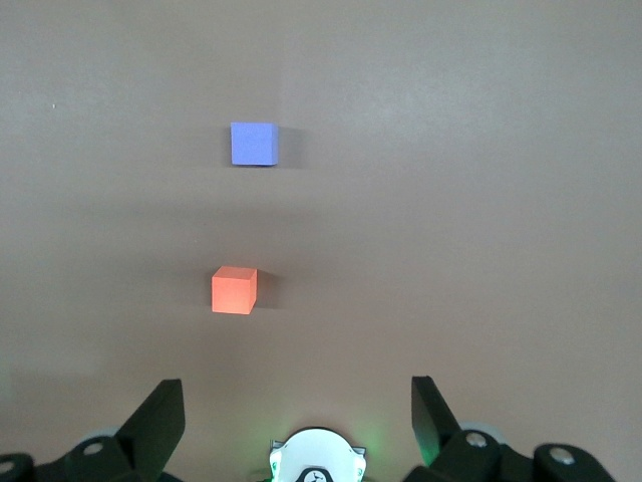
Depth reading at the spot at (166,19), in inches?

~23.0 inches

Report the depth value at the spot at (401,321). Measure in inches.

~27.0 inches

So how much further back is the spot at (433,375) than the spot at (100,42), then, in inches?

~4.4 inches

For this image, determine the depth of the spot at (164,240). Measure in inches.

~26.4 inches

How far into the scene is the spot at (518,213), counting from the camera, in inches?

~24.8 inches

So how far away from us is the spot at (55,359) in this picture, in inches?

~29.1 inches

